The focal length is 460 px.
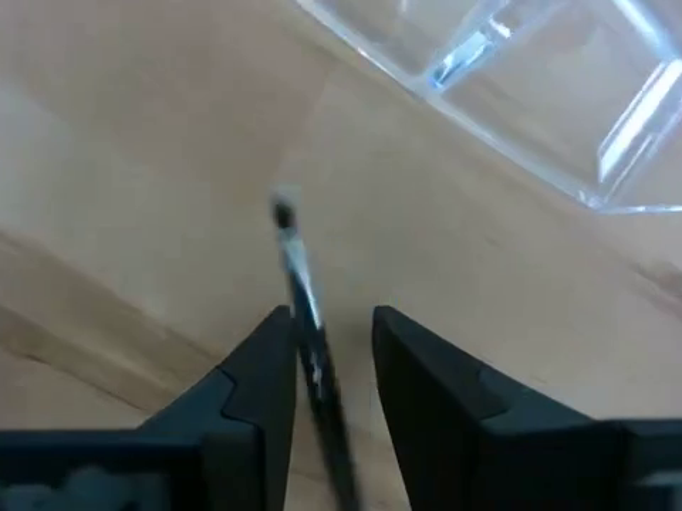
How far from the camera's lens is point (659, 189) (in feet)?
0.393

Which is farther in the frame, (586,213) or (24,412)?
(586,213)

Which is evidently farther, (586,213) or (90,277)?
(586,213)

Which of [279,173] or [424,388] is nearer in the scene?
[424,388]

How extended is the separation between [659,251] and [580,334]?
0.029 meters

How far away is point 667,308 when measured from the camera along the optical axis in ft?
0.400

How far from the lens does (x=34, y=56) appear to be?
8.8cm

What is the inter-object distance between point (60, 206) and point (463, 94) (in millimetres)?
92

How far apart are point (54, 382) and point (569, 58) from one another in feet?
0.450

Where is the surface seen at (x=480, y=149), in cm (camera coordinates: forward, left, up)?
(11.0, -3.2, 2.5)

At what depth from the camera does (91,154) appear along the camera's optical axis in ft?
0.300

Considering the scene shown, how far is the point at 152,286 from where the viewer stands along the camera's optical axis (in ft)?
0.314

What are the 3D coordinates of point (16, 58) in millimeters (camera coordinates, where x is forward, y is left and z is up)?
(87, 66, 40)

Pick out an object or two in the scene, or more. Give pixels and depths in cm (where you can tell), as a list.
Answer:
- thin dark brush (304, 307): 10.3 cm
- small clear plastic holder (515, 85)

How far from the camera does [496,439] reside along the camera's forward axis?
58 millimetres

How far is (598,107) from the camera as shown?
115 millimetres

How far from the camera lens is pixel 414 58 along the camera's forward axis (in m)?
0.105
